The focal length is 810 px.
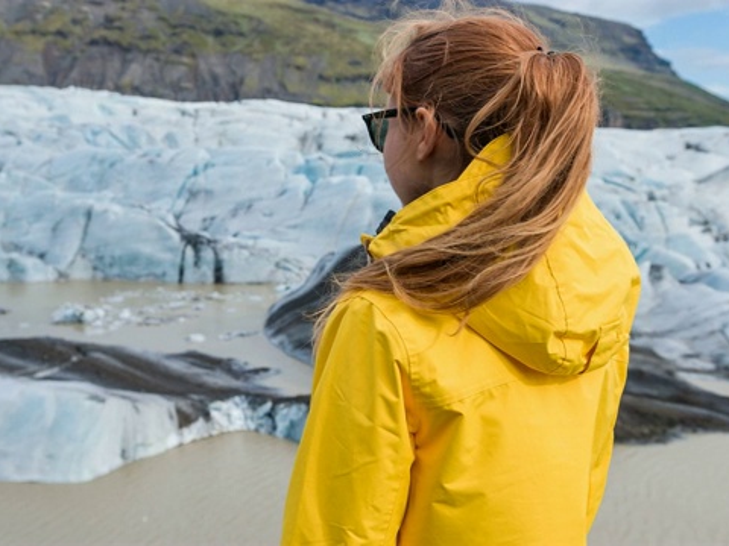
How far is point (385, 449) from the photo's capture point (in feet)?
3.58

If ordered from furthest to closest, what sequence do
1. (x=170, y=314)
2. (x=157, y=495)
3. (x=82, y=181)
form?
(x=82, y=181) > (x=170, y=314) > (x=157, y=495)

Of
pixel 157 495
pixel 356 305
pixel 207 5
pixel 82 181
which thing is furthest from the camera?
pixel 207 5

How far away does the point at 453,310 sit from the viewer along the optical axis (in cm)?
114

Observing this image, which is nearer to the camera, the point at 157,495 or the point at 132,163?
the point at 157,495

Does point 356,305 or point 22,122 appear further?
point 22,122

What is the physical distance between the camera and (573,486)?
1258mm

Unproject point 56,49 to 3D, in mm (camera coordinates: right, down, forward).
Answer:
(-18825, -13712, 49774)

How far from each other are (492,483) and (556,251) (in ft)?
1.14

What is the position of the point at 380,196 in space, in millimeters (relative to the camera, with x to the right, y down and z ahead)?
(288, -1384, 14696)

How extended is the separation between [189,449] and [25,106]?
60.0 ft

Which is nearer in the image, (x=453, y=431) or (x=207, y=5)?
(x=453, y=431)

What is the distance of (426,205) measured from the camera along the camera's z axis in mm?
1186

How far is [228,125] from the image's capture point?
20940 mm

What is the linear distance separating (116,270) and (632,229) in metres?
8.77

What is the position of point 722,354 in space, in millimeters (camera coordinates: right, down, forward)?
(4022, 914, 9171)

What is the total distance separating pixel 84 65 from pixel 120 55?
257 centimetres

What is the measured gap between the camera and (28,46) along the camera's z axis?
160 ft

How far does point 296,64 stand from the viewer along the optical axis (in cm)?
5345

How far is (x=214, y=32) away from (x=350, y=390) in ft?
188

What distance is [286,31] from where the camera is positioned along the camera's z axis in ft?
188

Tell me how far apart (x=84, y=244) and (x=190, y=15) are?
4632cm

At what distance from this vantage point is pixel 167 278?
43.6 feet
